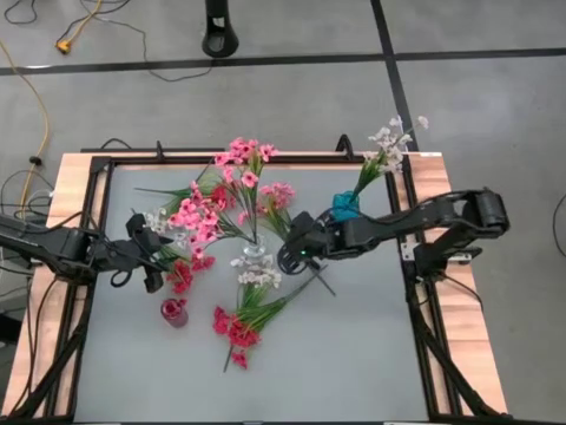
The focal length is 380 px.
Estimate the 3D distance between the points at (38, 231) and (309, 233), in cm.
55.0
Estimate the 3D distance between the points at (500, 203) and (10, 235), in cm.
92.2
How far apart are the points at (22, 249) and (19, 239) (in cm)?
12.5
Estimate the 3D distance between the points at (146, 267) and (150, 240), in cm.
8.8
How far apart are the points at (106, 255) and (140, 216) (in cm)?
17.7
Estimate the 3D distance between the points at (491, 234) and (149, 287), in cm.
69.4
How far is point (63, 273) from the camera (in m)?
0.89
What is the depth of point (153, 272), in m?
0.84
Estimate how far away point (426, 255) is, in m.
0.90
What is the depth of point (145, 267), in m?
0.86
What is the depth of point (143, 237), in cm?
81.9
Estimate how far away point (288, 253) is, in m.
0.91
